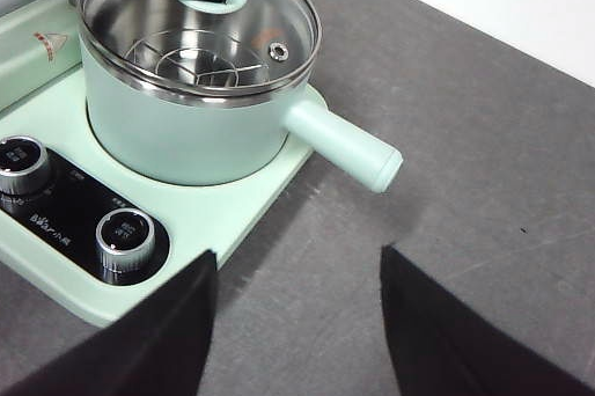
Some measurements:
<question>aligned with the lid @ [186, 46] within 5cm?</question>
<answer>nope</answer>
